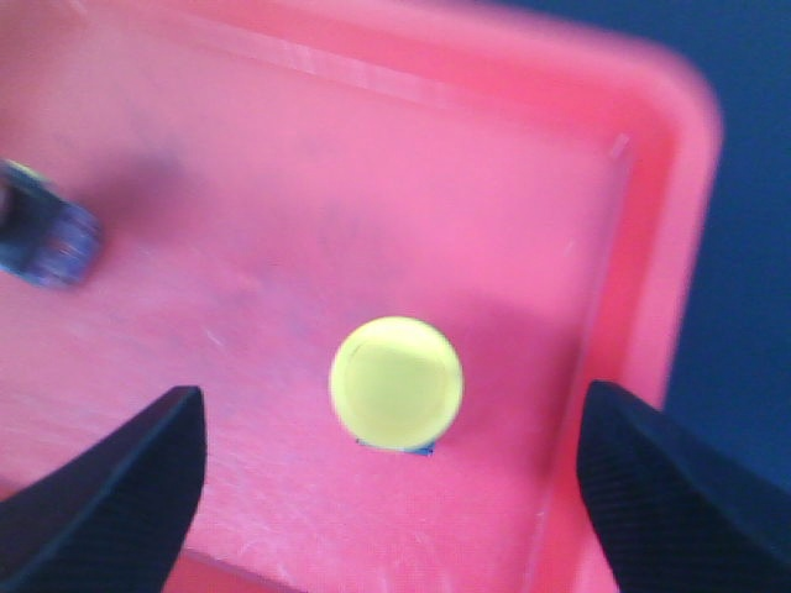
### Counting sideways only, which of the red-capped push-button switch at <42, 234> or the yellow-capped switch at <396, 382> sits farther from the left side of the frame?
the yellow-capped switch

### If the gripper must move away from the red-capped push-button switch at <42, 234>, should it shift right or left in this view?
right

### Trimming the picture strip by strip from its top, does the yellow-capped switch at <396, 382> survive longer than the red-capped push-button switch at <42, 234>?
yes

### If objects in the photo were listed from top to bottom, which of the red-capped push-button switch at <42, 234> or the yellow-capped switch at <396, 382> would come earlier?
the red-capped push-button switch

